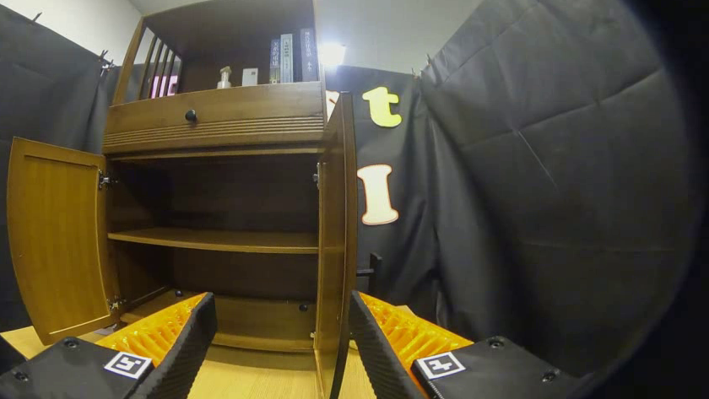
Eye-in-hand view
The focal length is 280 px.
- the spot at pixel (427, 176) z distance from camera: 52.2 in
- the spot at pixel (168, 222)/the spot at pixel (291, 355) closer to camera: The spot at pixel (291, 355)
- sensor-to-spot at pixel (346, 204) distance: 10.1 in
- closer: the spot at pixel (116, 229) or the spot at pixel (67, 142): The spot at pixel (116, 229)
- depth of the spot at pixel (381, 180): 51.4 in
